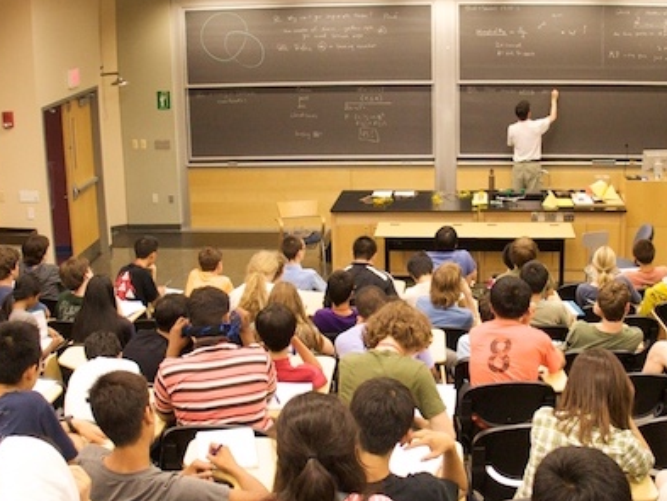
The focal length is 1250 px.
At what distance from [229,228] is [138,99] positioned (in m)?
1.77

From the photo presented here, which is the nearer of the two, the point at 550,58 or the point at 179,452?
the point at 179,452

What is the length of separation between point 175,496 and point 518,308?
240 cm

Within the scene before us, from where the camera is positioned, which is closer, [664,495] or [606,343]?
[664,495]

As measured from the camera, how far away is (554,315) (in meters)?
7.45

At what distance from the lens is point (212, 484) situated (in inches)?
158

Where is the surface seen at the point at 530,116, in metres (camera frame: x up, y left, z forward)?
(1.46, -2.16, 13.63)

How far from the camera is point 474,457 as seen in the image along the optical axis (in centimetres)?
492

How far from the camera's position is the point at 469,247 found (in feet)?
39.2

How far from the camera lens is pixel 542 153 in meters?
13.8

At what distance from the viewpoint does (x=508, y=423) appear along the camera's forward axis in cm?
574

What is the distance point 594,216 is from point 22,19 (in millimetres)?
5762

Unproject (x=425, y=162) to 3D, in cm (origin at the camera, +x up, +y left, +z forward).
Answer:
(99, -103, 1402)

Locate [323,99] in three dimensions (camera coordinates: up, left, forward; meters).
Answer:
(1.68, 0.10, 14.05)

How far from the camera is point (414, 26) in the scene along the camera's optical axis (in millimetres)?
13730

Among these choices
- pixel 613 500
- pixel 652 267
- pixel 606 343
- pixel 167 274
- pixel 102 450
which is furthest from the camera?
pixel 167 274

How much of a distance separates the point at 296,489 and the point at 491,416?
2.45m

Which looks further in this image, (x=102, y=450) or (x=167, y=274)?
(x=167, y=274)

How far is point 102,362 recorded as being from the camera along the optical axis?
5471 mm

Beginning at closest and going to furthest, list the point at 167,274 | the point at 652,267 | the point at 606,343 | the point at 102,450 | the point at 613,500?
the point at 613,500
the point at 102,450
the point at 606,343
the point at 652,267
the point at 167,274

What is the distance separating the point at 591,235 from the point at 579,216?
28.4 inches

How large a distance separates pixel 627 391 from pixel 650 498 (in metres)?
0.37

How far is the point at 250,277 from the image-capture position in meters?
6.98
